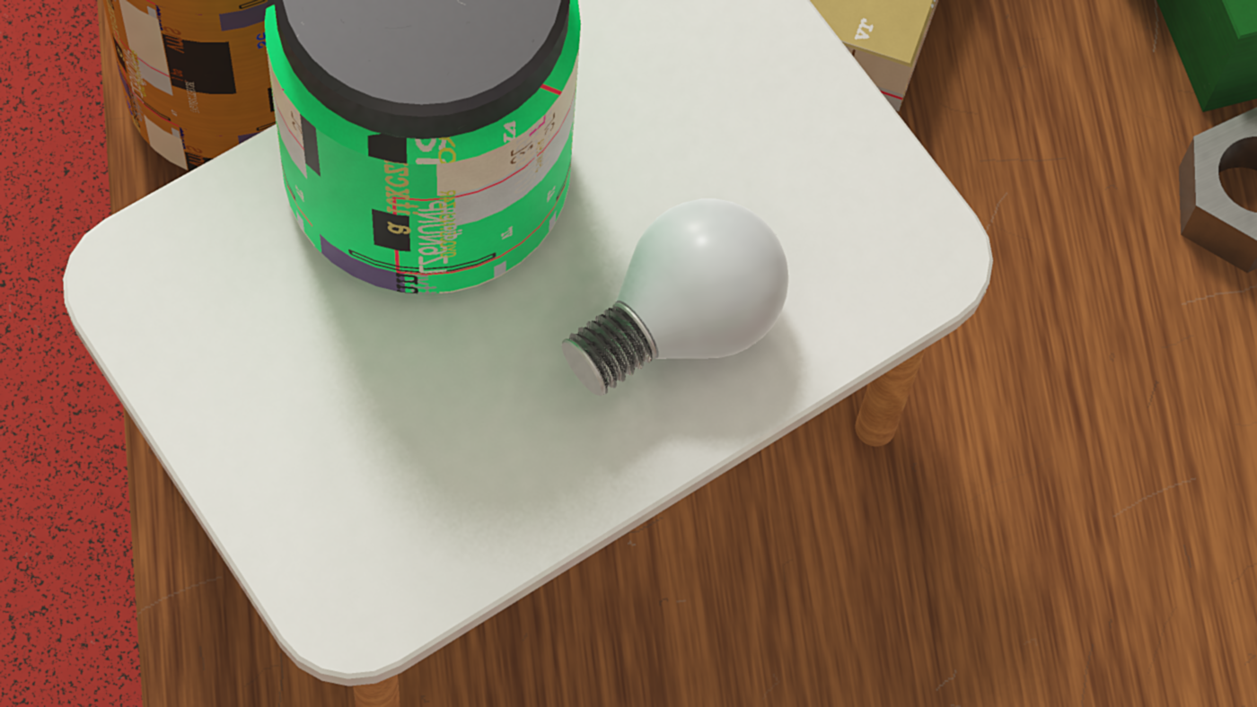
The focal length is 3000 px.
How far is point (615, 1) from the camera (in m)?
0.78
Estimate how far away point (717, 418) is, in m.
0.74
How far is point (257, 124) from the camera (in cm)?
83.7
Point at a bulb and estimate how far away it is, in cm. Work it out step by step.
Pixel: (686, 293)
Endpoints: (649, 225), (690, 357)
Size in the image = sqrt((690 - 649)^2 + (357 - 225)^2) = 138 px
True size: about 3.3 cm
Distance from the camera = focal length * true size / size in the image = 3000 * 3.3 / 138 = 71.7 cm
